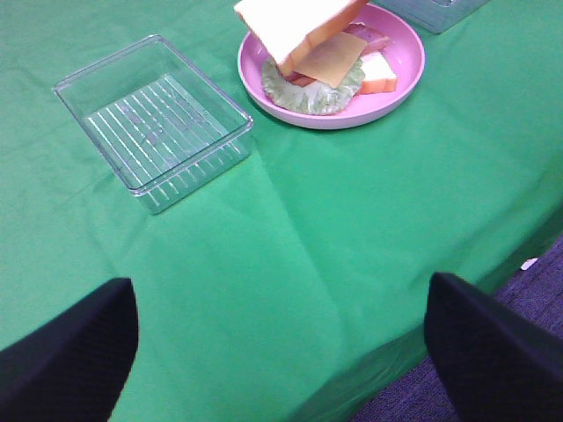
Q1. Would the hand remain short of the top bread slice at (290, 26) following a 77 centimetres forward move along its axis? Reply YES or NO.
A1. NO

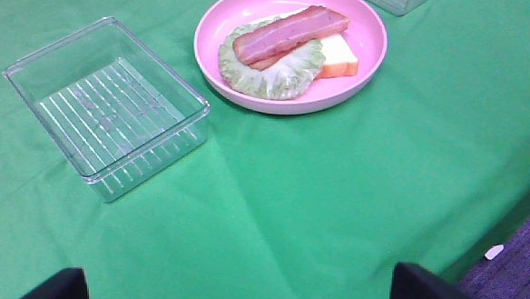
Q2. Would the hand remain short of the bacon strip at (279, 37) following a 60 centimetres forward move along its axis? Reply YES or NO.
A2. NO

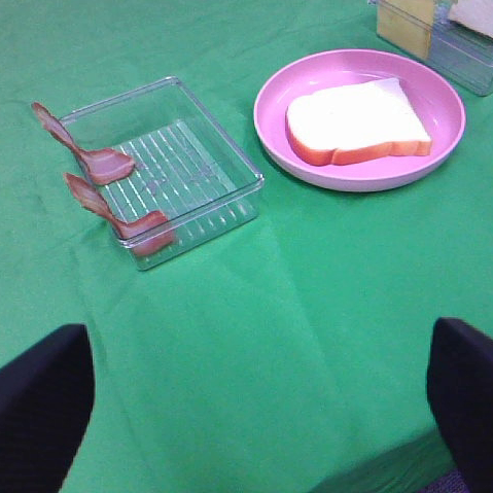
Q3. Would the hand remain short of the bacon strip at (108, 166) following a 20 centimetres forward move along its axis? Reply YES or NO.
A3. YES

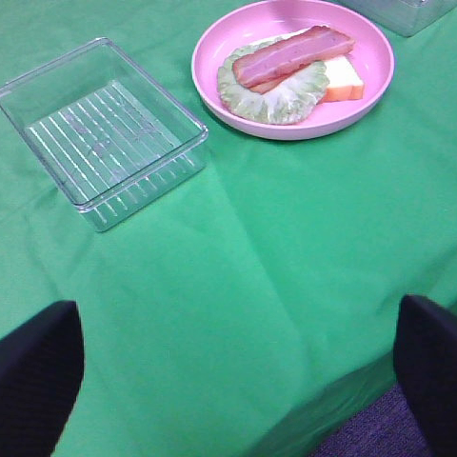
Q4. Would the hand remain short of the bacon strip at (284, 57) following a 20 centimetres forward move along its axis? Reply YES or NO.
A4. YES

